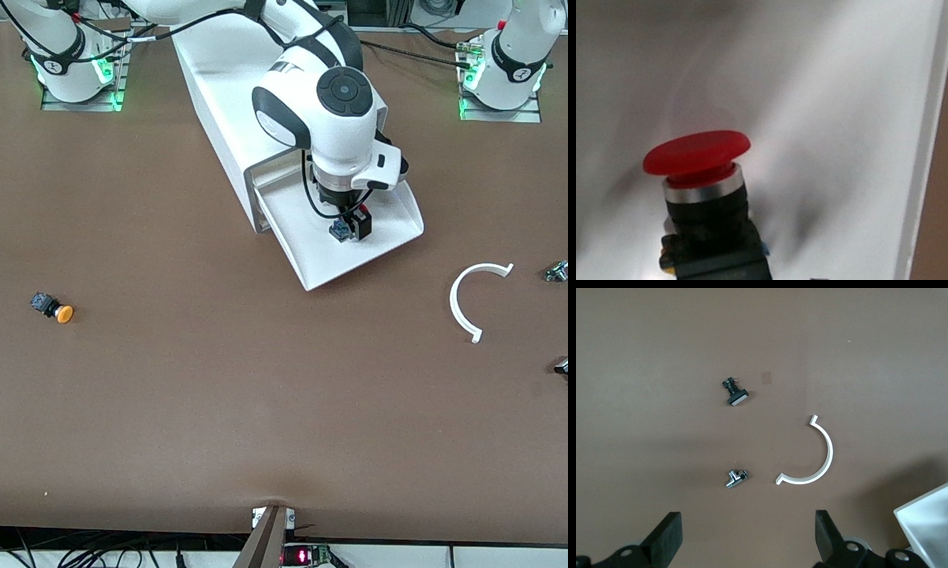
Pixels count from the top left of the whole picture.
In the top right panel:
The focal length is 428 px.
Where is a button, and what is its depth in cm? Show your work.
Position in the image: (705, 233)
Edge pixels: (660, 256), (759, 235)
Span in pixels = √((759 - 660)² + (256 - 235)²) = 101 px
Physical span ≈ 3.6 cm
Depth = focal length · physical span / span in pixels = 428 · 3.6 / 101 = 15.3 cm
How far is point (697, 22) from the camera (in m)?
0.168
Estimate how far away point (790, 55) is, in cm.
17.1
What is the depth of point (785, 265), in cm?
17.8
